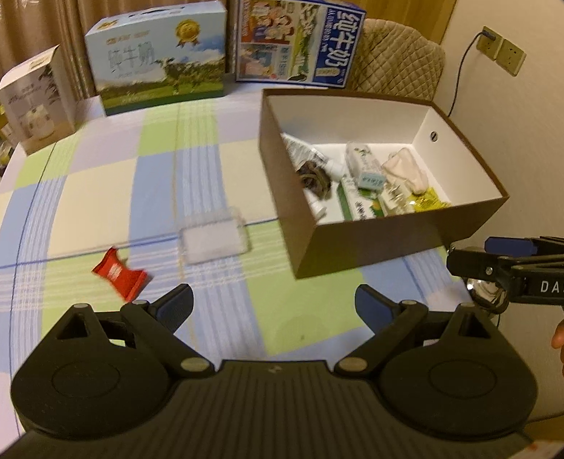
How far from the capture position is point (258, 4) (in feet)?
1.329

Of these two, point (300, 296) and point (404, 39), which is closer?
point (300, 296)

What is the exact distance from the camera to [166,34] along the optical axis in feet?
1.195

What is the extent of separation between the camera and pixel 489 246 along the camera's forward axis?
200 mm

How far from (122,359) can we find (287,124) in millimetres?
416

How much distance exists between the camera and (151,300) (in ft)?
0.938

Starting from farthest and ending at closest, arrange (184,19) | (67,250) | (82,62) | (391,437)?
1. (82,62)
2. (184,19)
3. (67,250)
4. (391,437)

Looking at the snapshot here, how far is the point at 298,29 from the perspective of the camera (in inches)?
18.28

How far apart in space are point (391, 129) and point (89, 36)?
605mm

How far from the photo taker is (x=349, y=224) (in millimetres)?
239

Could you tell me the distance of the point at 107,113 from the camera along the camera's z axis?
448 mm

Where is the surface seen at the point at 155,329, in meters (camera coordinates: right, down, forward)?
(-0.040, 0.032, 0.075)

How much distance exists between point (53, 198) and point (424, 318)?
51.1 centimetres

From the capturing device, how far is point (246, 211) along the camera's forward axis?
1.228ft

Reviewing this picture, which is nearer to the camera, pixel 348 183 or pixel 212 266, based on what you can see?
pixel 212 266

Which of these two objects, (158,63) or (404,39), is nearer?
(158,63)

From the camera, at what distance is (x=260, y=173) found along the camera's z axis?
1.369ft

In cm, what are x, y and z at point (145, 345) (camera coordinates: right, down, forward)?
(-4.1, 3.5, 6.8)

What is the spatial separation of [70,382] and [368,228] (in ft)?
0.831

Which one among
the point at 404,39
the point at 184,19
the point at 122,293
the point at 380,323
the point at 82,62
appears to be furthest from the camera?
the point at 404,39

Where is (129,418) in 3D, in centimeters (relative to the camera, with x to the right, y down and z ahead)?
(-3.0, 3.9, 3.8)

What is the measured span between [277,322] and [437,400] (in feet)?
0.864

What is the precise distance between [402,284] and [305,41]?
52.4cm
